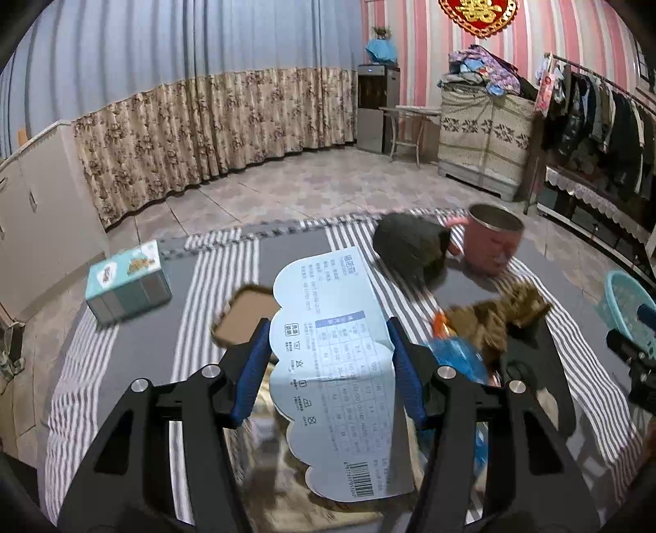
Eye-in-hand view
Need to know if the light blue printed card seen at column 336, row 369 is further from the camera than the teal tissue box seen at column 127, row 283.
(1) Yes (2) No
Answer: (2) No
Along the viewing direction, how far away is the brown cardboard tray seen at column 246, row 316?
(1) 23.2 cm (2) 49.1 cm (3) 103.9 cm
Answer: (1) 23.2 cm
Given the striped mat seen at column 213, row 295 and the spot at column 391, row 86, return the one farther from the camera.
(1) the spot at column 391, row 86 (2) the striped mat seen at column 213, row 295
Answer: (1) the spot at column 391, row 86
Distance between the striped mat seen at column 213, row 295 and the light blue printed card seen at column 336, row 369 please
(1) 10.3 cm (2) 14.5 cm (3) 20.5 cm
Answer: (3) 20.5 cm
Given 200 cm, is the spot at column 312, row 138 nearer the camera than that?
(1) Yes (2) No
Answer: (2) No
